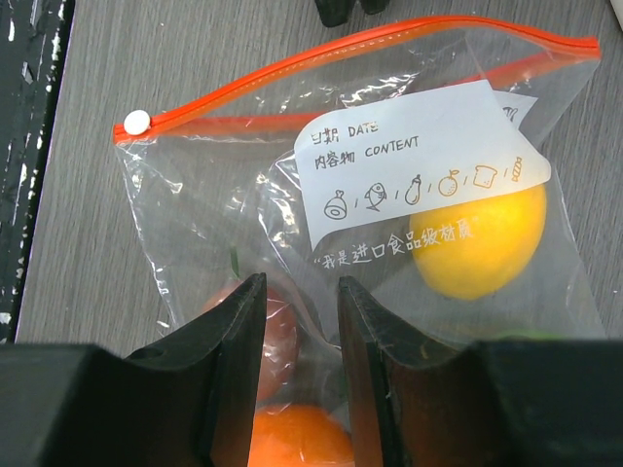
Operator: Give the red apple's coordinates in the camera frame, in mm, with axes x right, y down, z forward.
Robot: (-15, 65, 212)
